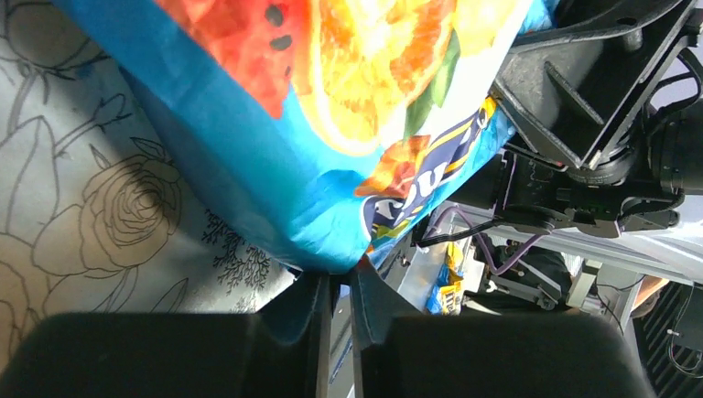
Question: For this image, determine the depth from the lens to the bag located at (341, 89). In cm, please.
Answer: 8.0 centimetres.

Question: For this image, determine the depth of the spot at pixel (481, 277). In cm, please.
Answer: 141.8 centimetres.

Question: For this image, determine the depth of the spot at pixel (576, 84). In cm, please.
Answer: 18.4 centimetres.

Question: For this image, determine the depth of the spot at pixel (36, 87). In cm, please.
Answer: 6.3 centimetres.

